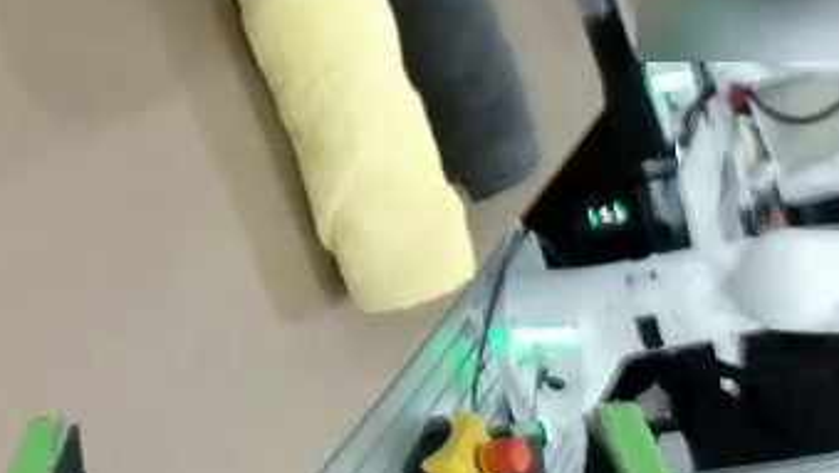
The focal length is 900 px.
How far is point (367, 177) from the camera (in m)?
0.480
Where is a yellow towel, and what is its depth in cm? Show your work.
Location: (315, 11)
Opposite edges: (291, 136), (414, 91)
Size in the image = sqrt((414 - 291)**2 + (136 - 91)**2) = 131 px
Actual size ~ 7.2 cm
Distance = focal length * actual size / size in the image = 900 * 7.2 / 131 = 49.5 cm
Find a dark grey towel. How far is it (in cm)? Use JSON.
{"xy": [459, 58], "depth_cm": 60.8}
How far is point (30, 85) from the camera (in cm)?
36.7
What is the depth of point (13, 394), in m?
0.328
